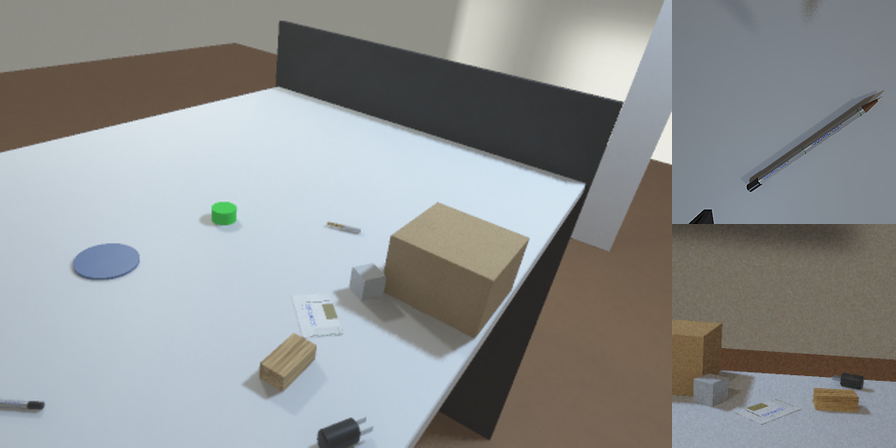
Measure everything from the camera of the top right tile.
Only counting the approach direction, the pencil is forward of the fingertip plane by 85 mm.
